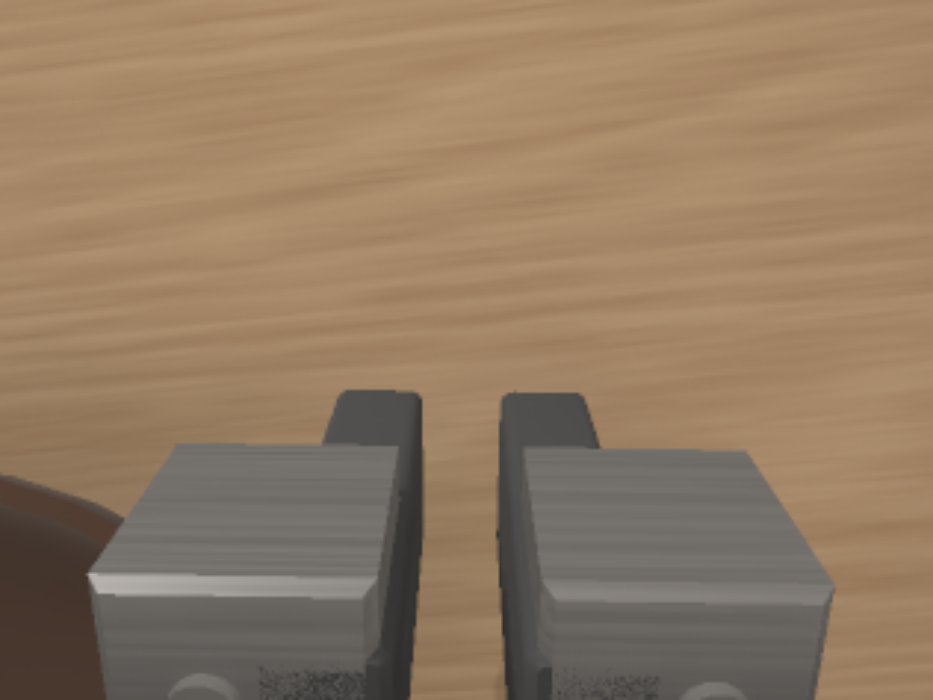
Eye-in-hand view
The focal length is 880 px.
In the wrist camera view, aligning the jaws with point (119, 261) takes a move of 5.2 centimeters left and 2.0 centimeters up.
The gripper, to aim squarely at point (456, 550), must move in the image down.
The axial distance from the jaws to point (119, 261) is 2.7 centimeters.
